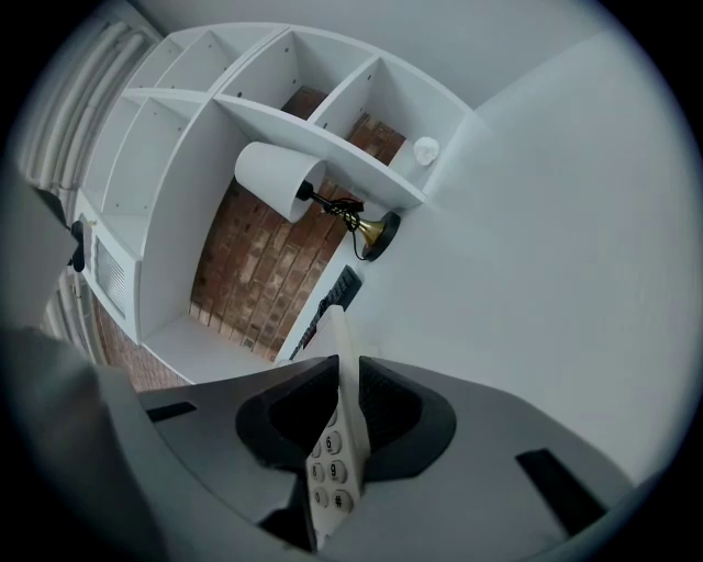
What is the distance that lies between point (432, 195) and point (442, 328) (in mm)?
240

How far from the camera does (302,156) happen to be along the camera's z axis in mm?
289

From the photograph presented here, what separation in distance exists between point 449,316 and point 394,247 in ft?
0.65

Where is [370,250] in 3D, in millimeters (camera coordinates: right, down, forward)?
(44, -65, 369)

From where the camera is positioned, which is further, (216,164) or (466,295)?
(216,164)

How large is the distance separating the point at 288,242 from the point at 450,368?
589 mm

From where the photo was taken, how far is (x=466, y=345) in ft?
0.38

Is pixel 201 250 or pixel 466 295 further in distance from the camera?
pixel 201 250

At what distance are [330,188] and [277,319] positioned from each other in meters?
0.55

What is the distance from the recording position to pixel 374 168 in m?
0.26

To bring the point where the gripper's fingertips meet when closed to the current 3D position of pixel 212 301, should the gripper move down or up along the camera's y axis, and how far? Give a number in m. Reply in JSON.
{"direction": "down", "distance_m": 0.041}

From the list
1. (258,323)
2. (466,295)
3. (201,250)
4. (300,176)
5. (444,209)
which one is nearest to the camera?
(466,295)

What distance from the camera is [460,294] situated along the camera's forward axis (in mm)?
144

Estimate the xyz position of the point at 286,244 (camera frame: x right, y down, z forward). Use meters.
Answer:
(-0.237, -0.128, 0.572)

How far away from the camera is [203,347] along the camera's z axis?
454mm

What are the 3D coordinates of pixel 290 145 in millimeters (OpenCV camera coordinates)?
(-145, -320, 318)

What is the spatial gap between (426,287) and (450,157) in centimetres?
27.8

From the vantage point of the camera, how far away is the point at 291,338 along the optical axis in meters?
0.57

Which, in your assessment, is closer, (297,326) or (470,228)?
(470,228)

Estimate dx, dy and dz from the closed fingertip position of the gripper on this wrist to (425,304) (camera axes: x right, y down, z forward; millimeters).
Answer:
(93, -24, 74)

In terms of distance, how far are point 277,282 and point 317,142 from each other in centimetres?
49.1

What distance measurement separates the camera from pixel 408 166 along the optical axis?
15.40 inches

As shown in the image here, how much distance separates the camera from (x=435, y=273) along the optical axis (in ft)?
0.62

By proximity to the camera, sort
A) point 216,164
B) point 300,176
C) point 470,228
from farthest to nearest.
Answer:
point 216,164
point 300,176
point 470,228

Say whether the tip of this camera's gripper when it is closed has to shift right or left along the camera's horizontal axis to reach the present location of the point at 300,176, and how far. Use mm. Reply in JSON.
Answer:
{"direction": "left", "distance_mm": 91}

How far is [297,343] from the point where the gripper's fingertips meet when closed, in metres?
0.51

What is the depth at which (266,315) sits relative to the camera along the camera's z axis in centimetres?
63.1
